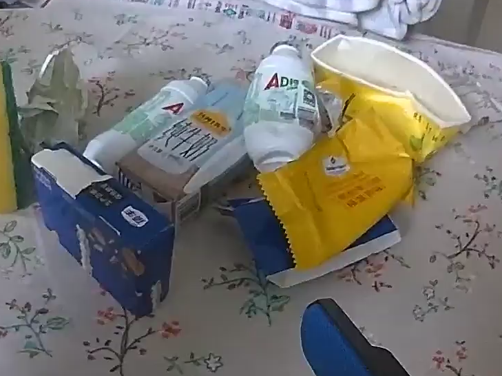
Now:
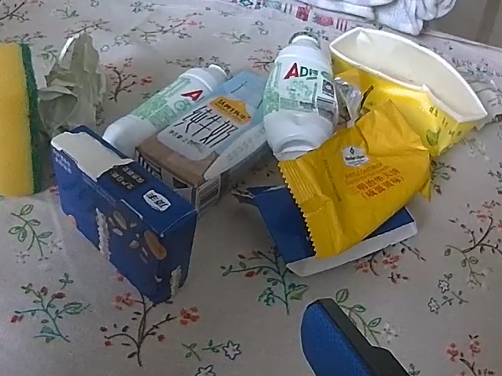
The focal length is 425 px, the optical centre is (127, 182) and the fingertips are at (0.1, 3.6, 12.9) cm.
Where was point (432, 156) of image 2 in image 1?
[416, 162]
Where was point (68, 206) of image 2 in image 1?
[51, 222]
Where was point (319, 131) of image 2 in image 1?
[299, 142]
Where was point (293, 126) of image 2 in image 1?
[273, 137]
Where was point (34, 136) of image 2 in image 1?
[15, 153]
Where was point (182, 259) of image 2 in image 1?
[162, 274]
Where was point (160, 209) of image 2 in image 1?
[137, 225]
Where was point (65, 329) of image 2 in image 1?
[48, 344]
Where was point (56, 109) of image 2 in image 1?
[38, 125]
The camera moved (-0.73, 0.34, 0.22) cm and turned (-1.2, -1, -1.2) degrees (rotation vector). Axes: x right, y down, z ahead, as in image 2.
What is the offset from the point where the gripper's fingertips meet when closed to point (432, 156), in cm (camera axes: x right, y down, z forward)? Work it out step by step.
In image 1: (416, 162)
Lens distortion: too large to triangulate
Depth ≈ 25.1 cm
Right of the camera ≈ 22.2 cm
Down from the camera ≈ -1.9 cm
From the fingertips = (right, down, depth) − fingertips = (22.2, -1.9, 25.1) − (0.1, 3.6, 12.9) = (22.1, -5.5, 12.2) cm
Would the fingertips close on that exact spot? no
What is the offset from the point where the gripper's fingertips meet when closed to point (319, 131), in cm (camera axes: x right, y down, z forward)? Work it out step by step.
In image 1: (299, 142)
Lens distortion: too large to triangulate
Depth ≈ 23.6 cm
Right of the camera ≈ 11.5 cm
Down from the camera ≈ -3.1 cm
From the fingertips = (right, down, depth) − fingertips = (11.5, -3.1, 23.6) − (0.1, 3.6, 12.9) = (11.4, -6.7, 10.7) cm
Would the fingertips close on that exact spot? no
